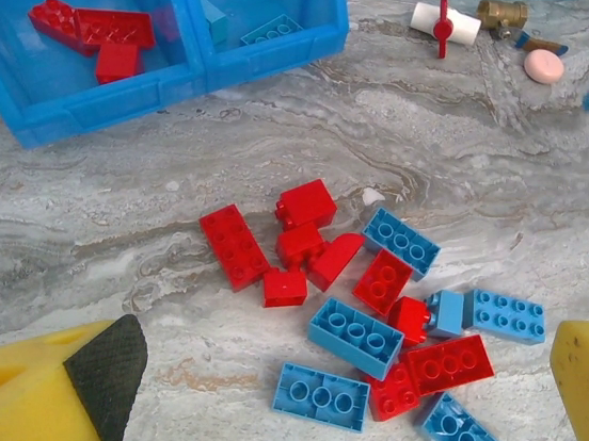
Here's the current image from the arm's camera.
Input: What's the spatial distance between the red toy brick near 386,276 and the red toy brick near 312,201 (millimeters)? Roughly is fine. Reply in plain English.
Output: Measured point to point, the red toy brick near 386,276 and the red toy brick near 312,201 are 87 millimetres apart.
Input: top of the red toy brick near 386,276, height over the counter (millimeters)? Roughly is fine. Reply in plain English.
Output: The top of the red toy brick near 386,276 is 22 millimetres above the counter.
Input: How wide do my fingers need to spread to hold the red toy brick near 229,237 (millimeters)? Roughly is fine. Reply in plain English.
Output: To fit around the red toy brick near 229,237, the fingers should spread 32 millimetres.
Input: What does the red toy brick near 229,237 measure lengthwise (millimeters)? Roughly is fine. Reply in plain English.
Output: Based on the photo, the length of the red toy brick near 229,237 is estimated at 66 millimetres.
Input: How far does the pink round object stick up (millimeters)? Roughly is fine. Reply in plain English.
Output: The pink round object rises 21 millimetres from the counter.
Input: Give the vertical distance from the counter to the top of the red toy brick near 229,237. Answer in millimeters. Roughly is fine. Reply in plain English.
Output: Measured up from the counter, the highest point of the red toy brick near 229,237 is at 22 millimetres.
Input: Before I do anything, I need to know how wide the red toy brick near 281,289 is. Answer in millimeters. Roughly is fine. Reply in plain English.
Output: The estimated width of the red toy brick near 281,289 is 31 millimetres.
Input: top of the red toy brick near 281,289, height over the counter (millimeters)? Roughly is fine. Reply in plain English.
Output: The top of the red toy brick near 281,289 is 32 millimetres above the counter.
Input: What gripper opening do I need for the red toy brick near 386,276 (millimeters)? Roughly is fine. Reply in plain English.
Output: Edge to edge, the red toy brick near 386,276 spans 32 millimetres.
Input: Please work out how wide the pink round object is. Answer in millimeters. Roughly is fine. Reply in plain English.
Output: The pink round object is approximately 50 millimetres in width.
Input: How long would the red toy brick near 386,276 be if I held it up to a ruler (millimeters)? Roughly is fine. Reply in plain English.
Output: The true length of the red toy brick near 386,276, not its pixel size, is 46 millimetres.
